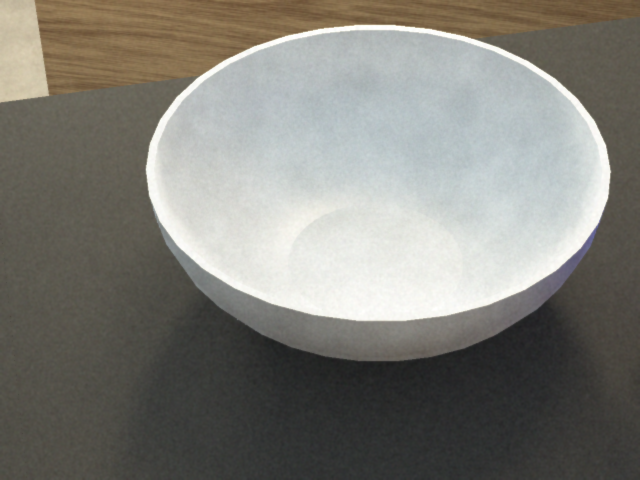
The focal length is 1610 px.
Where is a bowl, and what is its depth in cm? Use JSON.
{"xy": [377, 189], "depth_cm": 69.3}
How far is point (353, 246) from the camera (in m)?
0.669
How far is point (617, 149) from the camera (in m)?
0.721
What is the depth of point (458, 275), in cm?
65.5
